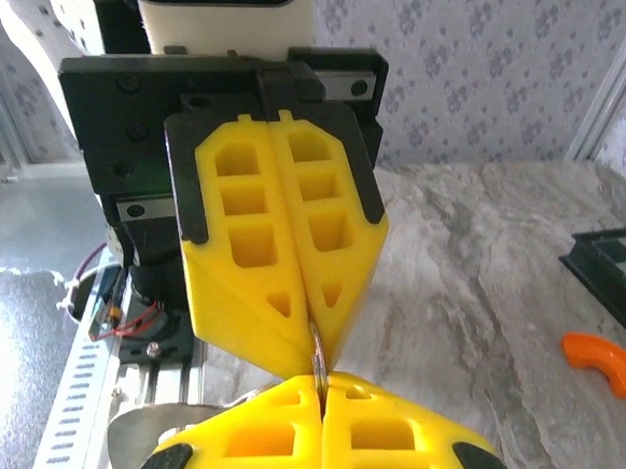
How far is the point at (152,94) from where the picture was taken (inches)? The depth is 5 inches.
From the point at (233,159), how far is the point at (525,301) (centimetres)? Looks like 49 centimetres.
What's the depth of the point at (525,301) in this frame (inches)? It's about 20 inches away.
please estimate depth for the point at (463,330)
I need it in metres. The point at (463,330) sits about 0.46 metres away.
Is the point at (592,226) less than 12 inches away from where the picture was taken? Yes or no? No
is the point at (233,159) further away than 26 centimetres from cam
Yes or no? No
